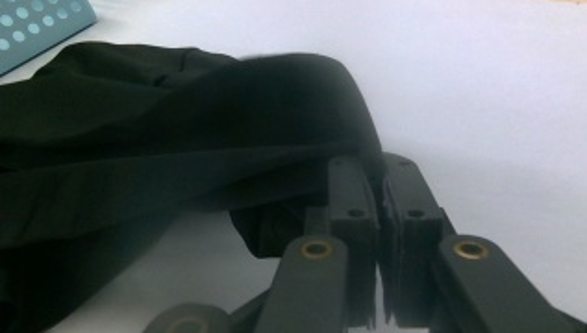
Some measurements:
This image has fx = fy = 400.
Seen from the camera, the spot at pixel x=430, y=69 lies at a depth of 10 in.
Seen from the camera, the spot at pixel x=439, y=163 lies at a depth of 8 in.
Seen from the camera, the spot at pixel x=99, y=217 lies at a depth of 7 in.
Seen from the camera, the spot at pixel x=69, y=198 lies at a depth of 7 in.
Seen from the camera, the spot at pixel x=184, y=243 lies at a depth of 8 in.
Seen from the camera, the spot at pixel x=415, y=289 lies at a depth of 3 in.
